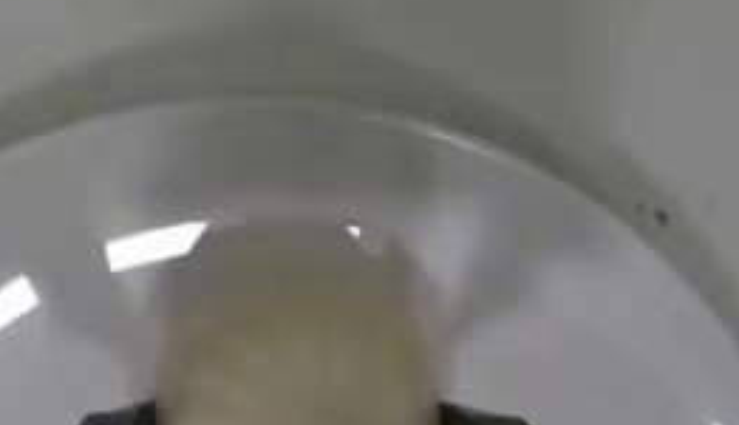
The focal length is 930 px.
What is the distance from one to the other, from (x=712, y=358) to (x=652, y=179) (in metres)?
0.053

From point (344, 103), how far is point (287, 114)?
1.5 centimetres

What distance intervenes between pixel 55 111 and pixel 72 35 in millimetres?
21

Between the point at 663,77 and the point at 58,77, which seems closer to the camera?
the point at 58,77

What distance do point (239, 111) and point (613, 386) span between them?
0.130m

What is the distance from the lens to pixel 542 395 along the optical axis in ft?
0.875

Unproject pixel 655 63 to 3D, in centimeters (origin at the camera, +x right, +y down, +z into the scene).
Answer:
(8.2, -4.4, 28.3)

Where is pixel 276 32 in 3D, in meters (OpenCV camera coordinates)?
(-0.027, -0.050, 0.258)

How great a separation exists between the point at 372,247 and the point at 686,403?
0.330 feet

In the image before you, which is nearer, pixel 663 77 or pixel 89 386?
pixel 89 386

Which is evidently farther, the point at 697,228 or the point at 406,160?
the point at 697,228

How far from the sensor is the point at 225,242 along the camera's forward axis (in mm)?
240

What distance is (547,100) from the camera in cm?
27.5

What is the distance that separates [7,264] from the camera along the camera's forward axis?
226 mm

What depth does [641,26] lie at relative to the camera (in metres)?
0.282

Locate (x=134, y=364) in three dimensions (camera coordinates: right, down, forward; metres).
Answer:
(-0.063, 0.040, 0.240)

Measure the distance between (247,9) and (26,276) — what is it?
3.71 inches

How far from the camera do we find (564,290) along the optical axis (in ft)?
0.867

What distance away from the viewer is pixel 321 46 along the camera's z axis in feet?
0.854

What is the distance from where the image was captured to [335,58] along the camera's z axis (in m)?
0.261

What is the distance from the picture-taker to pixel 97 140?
22.5 cm
